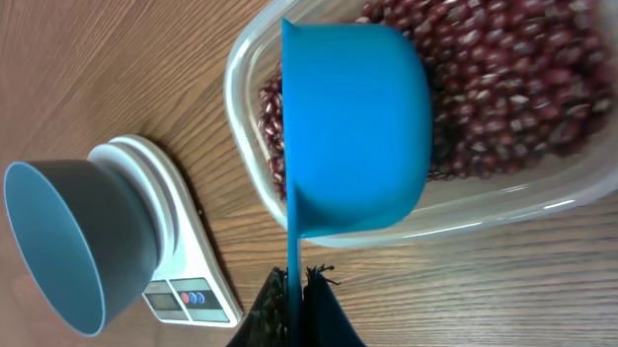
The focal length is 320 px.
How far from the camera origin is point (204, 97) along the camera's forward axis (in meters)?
0.27

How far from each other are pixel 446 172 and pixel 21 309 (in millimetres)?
1092

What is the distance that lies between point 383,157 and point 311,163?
0.90 inches

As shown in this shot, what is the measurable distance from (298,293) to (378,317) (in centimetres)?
19.4

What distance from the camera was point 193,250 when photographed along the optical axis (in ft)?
1.00

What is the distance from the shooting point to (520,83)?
0.12 meters

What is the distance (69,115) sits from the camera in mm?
411

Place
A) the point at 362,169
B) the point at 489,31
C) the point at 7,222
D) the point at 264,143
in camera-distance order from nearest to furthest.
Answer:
the point at 362,169, the point at 489,31, the point at 264,143, the point at 7,222

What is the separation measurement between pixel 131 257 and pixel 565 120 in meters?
0.30

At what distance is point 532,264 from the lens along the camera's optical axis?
0.585 ft

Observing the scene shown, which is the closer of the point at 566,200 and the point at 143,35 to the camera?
the point at 566,200

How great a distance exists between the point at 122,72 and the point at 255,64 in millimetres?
242

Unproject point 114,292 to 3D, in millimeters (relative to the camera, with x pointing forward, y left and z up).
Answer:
(250, 154, -94)

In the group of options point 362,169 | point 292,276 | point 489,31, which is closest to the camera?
point 292,276

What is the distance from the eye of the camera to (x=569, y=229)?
165 millimetres

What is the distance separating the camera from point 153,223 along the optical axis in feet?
0.95

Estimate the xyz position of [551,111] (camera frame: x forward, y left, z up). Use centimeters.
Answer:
(11.4, -8.6, 2.2)

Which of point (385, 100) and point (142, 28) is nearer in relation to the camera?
point (385, 100)

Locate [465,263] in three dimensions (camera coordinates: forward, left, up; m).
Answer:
(0.198, -0.096, -0.056)

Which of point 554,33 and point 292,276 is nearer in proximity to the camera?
point 292,276

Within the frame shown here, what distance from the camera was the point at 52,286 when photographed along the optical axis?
32.7cm

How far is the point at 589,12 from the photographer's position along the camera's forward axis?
0.10m

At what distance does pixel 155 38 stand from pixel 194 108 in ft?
0.25
